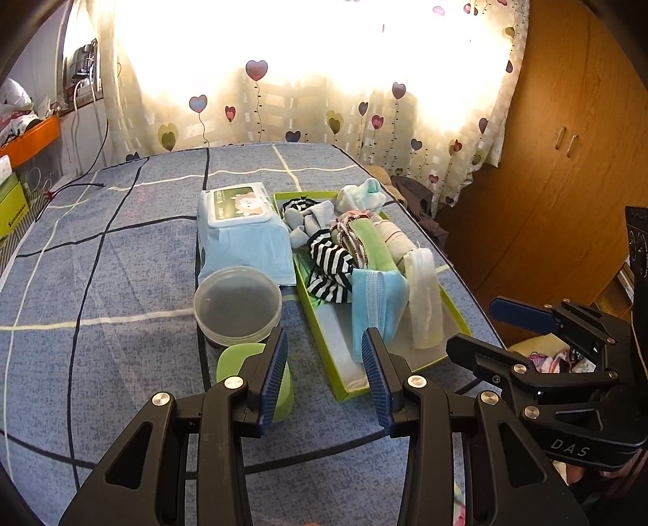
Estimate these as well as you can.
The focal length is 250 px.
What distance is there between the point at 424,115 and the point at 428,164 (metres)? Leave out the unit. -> 0.200
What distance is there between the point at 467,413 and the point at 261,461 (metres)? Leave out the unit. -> 0.160
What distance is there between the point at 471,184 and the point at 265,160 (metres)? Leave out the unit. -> 0.845
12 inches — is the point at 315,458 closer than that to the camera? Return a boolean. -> True
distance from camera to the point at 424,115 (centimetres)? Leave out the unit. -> 71.3
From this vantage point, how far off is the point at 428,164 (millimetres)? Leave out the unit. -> 847
